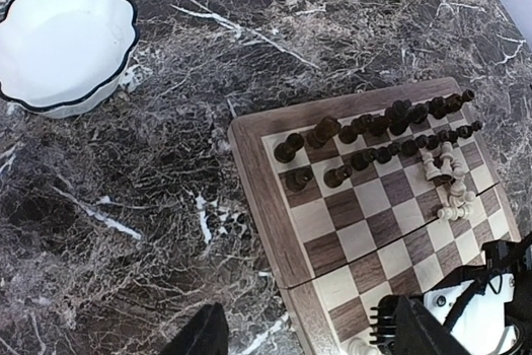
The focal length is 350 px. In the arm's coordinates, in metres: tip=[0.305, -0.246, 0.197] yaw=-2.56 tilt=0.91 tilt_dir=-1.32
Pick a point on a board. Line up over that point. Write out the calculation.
Board: at (369, 235)
Spot straight below the gripper: (219, 294)
Offset right in the picture ≈ 0.122 m
Offset up in the picture ≈ 0.050 m
Picture right, in the arm's axes = (cos(yaw), sin(yaw)) = (cos(-2.56), sin(-2.56)) = (-0.836, -0.549)
Picture up, in the arm's axes = (-sin(yaw), cos(yaw)) = (0.549, -0.836)
Move = offset right × picture right + offset up × picture up = 0.122 × (-0.836, -0.549) + 0.050 × (0.549, -0.836) = (-0.075, -0.109) m
Goal = tip + move = (0.305, -0.246) + (-0.075, -0.109) = (0.230, -0.355) m
Distance to move = √((-0.075)² + (-0.109)²) = 0.132 m
Lined up to begin with (within 0.02 m)? 0.132 ≥ 0.02, so no
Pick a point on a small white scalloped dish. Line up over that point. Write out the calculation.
Small white scalloped dish: at (65, 38)
Spot straight below the gripper: (219, 294)
Offset right in the picture ≈ -0.171 m
Offset up in the picture ≈ 0.206 m
Picture right, in the arm's axes = (cos(yaw), sin(yaw)) = (cos(-2.56), sin(-2.56)) = (-0.836, -0.549)
Picture up, in the arm's axes = (-sin(yaw), cos(yaw)) = (0.549, -0.836)
Move = offset right × picture right + offset up × picture up = -0.171 × (-0.836, -0.549) + 0.206 × (0.549, -0.836) = (0.256, -0.078) m
Goal = tip + move = (0.305, -0.246) + (0.256, -0.078) = (0.561, -0.324) m
Distance to move = √(0.256² + (-0.078)²) = 0.268 m
Lined up to begin with (within 0.02 m)? 0.268 ≥ 0.02, so no
